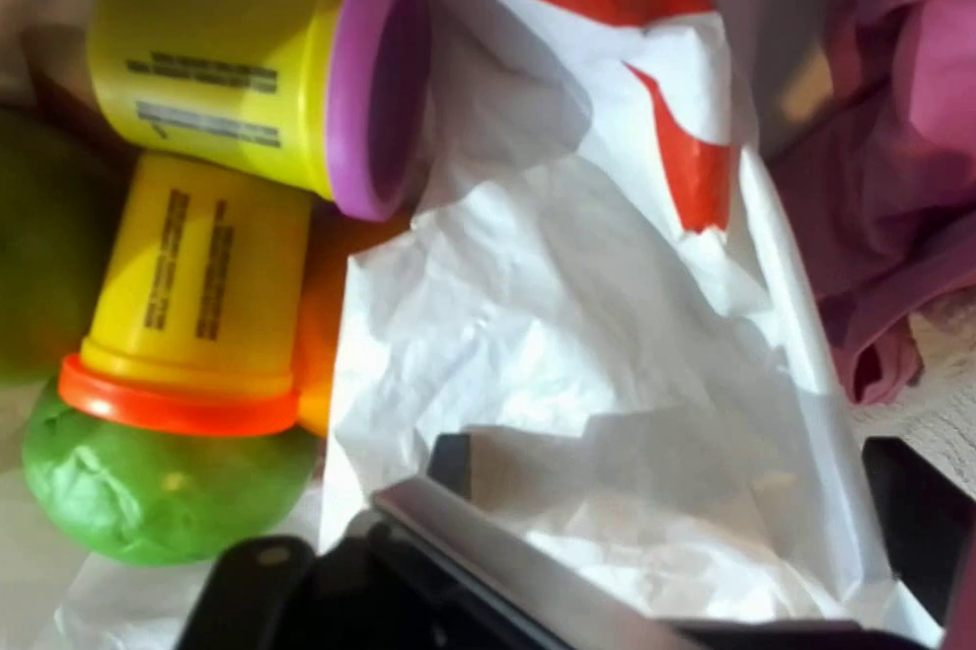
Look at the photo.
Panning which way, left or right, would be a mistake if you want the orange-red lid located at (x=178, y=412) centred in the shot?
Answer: right
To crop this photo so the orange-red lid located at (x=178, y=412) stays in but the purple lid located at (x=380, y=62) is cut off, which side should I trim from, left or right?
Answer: right
